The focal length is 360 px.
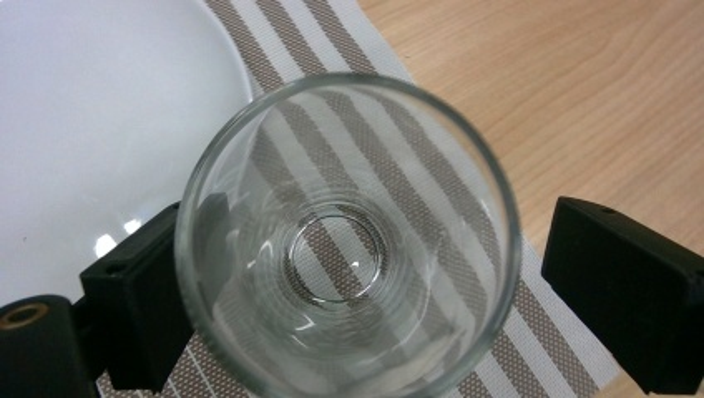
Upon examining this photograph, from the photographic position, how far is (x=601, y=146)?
0.194 metres

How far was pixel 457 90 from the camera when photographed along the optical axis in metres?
0.195

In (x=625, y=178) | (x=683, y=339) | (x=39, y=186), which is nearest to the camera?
(x=683, y=339)

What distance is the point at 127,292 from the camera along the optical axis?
6.2cm

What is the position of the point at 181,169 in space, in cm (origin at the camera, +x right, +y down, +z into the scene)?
(-8.0, -1.4, 17.1)

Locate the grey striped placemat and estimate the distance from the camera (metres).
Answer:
(550, 332), 0.171 metres

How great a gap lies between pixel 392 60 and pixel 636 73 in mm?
143

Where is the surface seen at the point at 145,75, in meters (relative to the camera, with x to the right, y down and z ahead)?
(-0.103, -0.062, 0.179)

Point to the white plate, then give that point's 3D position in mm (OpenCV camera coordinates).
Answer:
[90, 125], at (-126, -36, 173)

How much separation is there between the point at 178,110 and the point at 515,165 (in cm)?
17.3

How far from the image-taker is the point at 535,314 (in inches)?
6.79

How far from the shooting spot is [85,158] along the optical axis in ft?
0.558

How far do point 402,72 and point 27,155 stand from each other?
18.9cm

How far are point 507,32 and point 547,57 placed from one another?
0.088 ft

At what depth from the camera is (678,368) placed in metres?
0.065

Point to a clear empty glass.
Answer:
[337,256]

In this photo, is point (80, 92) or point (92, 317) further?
point (80, 92)

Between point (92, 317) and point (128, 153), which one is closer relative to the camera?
point (92, 317)

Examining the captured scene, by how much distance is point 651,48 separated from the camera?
0.689 ft

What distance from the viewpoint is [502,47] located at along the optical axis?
0.203m
